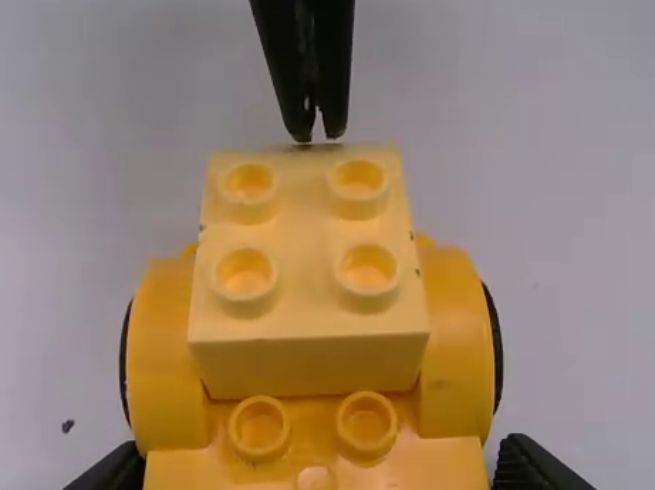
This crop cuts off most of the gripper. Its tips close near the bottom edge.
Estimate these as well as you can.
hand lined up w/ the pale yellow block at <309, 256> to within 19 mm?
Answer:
no
